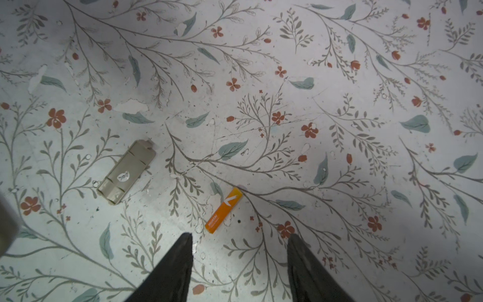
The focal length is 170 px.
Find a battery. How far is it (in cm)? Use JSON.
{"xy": [223, 210], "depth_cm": 15.3}
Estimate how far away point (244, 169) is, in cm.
16.8
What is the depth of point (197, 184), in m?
0.163
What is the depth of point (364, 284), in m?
0.156
